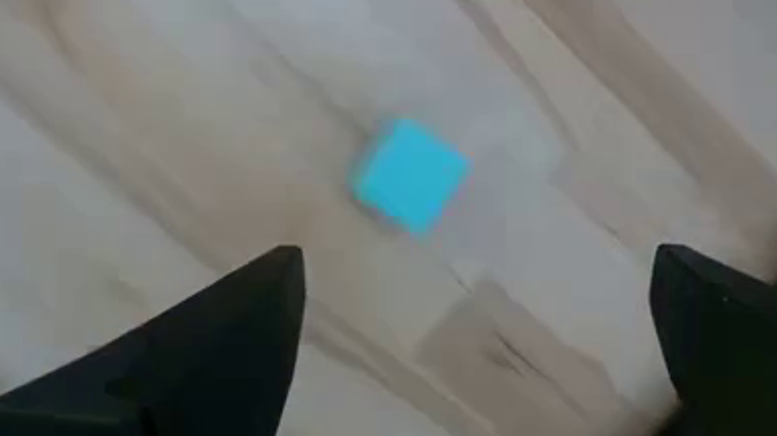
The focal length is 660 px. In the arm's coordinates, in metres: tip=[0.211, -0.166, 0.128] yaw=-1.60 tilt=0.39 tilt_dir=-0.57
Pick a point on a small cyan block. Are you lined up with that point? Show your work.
Small cyan block: pixel (410, 176)
Where the gripper would land: (381, 209)
Error right in the image ≈ 0.010 m
Error up in the image ≈ 0.010 m
Image right, in the arm's axes = (cos(yaw), sin(yaw)) = (cos(-1.60), sin(-1.60)) = (-0.029, -1.000)
Image up, in the arm's axes = (-sin(yaw), cos(yaw)) = (1.000, -0.029)
Move = error right * image right + error up * image up = 0.010 * (-0.029, -1.000) + 0.010 * (1.000, -0.029) = (0.010, -0.010) m
New position = tip + move = (0.211, -0.166) + (0.010, -0.010) = (0.221, -0.176) m
Length of the move = sqrt(0.010^2 + (-0.010)^2) = 0.014 m
Lined up (within 0.02 m)? 0.014 < 0.02, so yes
